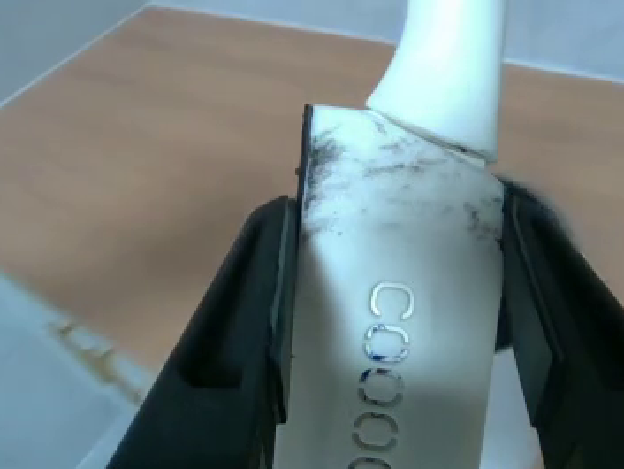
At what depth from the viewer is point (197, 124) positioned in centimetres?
89.8

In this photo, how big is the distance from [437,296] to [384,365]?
0.02 metres

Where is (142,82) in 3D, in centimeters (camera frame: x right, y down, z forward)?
(-29.5, -26.7, 102.7)

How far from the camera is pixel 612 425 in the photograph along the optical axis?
0.242ft

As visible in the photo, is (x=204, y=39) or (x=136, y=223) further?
(x=204, y=39)

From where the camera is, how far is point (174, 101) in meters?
0.96

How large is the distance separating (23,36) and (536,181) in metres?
0.87

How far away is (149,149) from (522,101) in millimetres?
543

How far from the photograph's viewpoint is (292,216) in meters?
0.13

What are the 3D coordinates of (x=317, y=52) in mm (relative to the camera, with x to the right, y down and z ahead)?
(10, -304, 956)

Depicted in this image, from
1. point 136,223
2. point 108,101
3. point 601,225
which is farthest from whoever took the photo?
point 108,101

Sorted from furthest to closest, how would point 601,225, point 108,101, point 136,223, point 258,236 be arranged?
point 108,101, point 136,223, point 601,225, point 258,236

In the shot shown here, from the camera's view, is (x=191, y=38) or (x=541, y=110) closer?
(x=541, y=110)

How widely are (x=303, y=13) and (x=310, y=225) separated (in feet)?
3.04

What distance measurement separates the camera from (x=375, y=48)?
91.7cm

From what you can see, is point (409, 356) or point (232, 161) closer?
point (409, 356)

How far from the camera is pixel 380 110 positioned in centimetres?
12.6

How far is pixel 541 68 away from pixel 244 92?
0.45m

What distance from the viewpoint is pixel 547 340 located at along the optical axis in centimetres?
9.0

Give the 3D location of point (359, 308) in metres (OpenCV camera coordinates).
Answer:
(0.010, 0.016, 0.123)

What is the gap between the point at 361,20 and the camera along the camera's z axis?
90.8 cm

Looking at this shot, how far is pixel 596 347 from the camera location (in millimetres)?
89
